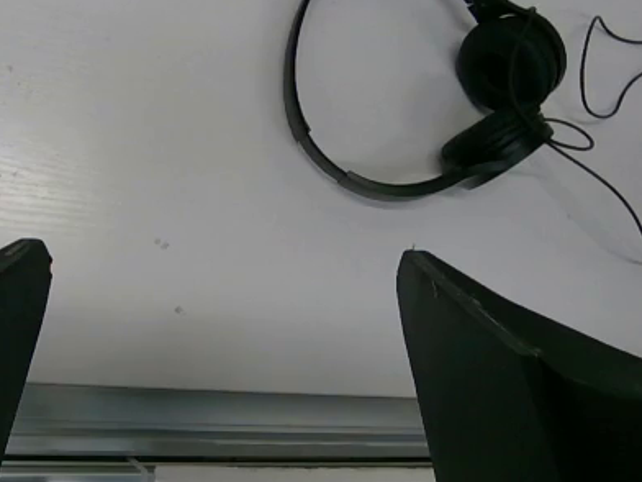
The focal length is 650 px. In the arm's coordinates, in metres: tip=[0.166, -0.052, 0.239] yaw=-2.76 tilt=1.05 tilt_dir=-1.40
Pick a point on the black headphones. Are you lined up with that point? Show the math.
Black headphones: pixel (513, 53)
Going straight down, the gripper lands at: (100, 265)
Gap right in the picture ~ 0.250 m
Gap up in the picture ~ 0.138 m
Picture right, in the arm's axes = (cos(yaw), sin(yaw)) = (cos(-2.76), sin(-2.76)) = (-0.928, -0.372)
Picture up, in the arm's axes = (-sin(yaw), cos(yaw)) = (0.372, -0.928)
Move = gap right * picture right + gap up * picture up = 0.250 * (-0.928, -0.372) + 0.138 * (0.372, -0.928) = (-0.181, -0.221) m
New position = tip + move = (0.166, -0.052) + (-0.181, -0.221) = (-0.015, -0.273) m
Length of the move = sqrt((-0.181)**2 + (-0.221)**2) = 0.286 m
Lined up (within 0.02 m)? 0.286 >= 0.02, so no
